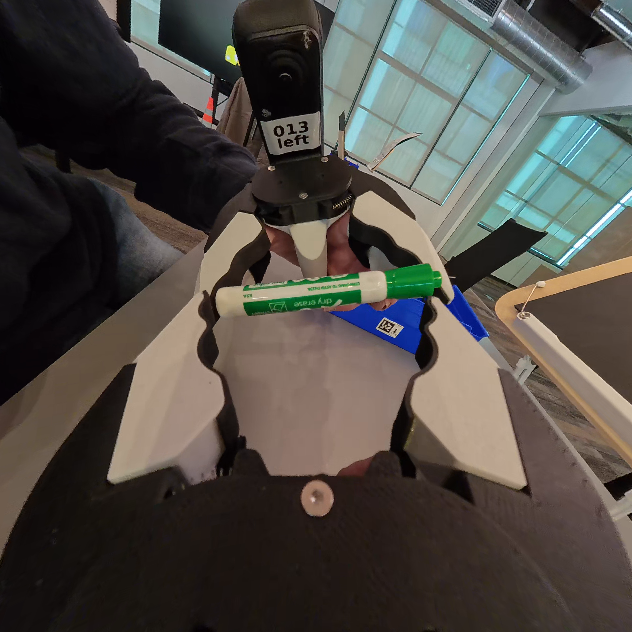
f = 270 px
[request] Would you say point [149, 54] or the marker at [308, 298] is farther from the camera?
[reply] point [149, 54]
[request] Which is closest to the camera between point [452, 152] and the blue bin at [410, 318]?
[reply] the blue bin at [410, 318]
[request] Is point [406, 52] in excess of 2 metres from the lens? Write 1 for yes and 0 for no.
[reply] 1
